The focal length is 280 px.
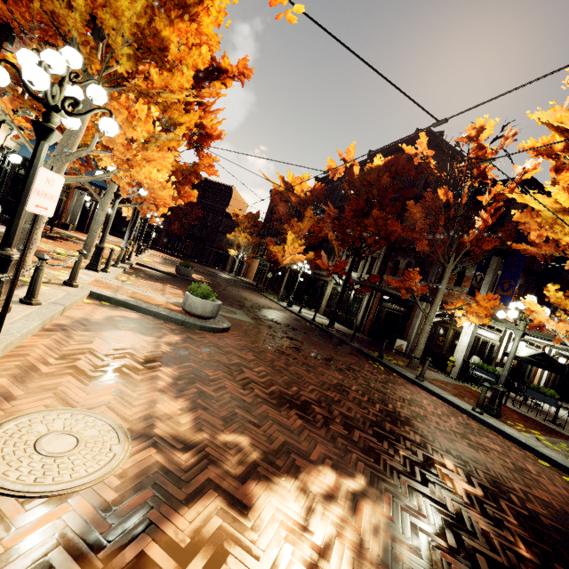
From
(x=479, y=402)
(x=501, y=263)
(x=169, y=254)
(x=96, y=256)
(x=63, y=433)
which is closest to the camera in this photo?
(x=63, y=433)

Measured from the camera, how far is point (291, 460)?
10.4 ft

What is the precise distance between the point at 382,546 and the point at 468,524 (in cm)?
143

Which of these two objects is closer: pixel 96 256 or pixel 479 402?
pixel 479 402

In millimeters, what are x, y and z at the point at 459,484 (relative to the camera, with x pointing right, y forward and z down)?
(2415, 3934, 2760)

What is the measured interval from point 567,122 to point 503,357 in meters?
11.1

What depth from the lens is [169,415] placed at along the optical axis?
321 centimetres

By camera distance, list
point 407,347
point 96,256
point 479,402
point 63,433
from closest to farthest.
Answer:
point 63,433
point 479,402
point 96,256
point 407,347

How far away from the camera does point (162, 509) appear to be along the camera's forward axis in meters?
2.06

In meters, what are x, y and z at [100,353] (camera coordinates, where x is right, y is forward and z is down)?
(-2.66, 4.10, 0.99)

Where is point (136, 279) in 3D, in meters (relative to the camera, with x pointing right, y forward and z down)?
(-5.81, 11.17, -0.19)

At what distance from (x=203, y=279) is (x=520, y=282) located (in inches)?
744

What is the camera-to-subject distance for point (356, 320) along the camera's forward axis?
1989 cm

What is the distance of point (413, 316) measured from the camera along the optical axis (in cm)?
1630

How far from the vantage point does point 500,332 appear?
568 inches

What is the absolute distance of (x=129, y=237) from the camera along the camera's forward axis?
20.3 metres

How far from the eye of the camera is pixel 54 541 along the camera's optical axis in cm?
164

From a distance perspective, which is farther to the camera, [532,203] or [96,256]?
[96,256]

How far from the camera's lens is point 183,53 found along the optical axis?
6316mm

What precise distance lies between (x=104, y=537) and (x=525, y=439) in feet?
29.5

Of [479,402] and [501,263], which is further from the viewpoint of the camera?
[501,263]

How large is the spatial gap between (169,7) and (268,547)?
8088mm

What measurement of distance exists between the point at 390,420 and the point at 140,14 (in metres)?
8.96
